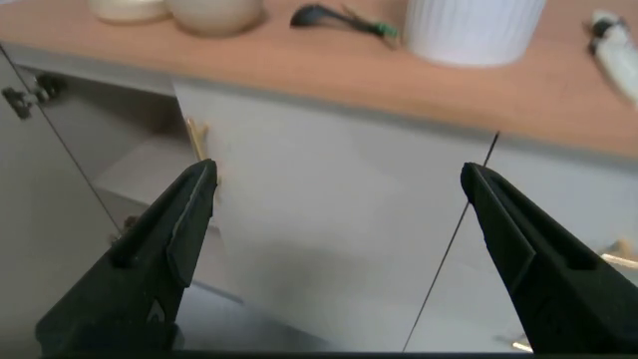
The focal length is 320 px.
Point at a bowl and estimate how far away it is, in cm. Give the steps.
Position in the image: (217, 18)
Edge pixels: (174, 17), (259, 17)
Size in the image = 259 − 174 = 85 px
Physical size ≈ 11.0 cm
Distance = focal length × physical size / size in the image = 320 × 11.0 / 85 = 41.4 cm
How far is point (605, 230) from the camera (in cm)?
34.0
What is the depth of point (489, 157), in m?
0.331
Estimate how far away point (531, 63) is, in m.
0.378
